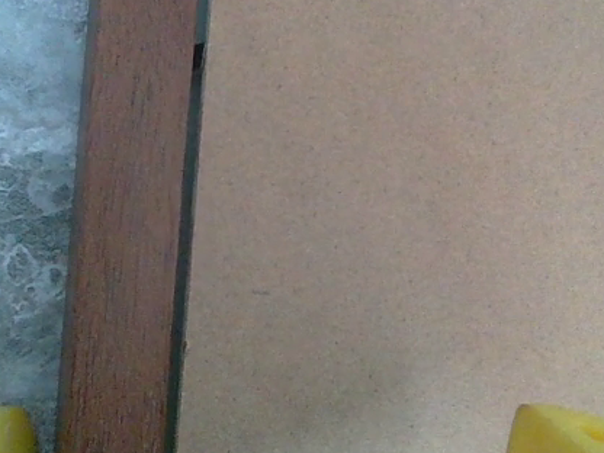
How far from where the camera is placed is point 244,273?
105 mm

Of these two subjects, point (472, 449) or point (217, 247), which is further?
point (472, 449)

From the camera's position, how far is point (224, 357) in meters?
0.103

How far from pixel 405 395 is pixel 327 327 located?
25 mm

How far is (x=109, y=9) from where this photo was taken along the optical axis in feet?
0.267

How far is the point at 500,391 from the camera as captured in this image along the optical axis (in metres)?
0.137

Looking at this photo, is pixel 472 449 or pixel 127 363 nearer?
pixel 127 363

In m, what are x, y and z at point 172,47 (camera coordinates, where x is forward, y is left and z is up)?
(0.087, 0.020, 0.028)

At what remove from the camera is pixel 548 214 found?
13.9 cm

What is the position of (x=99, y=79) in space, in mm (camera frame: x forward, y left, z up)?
(81, 30, 22)

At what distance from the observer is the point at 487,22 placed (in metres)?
0.128

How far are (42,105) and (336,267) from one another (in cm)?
6.1

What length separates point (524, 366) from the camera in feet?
0.457

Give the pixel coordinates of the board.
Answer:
[414, 193]

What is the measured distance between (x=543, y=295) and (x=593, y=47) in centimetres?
6.2

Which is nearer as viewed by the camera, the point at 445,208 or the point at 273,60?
the point at 273,60

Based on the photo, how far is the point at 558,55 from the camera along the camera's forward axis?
0.138 metres

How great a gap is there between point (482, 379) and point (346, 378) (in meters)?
0.037
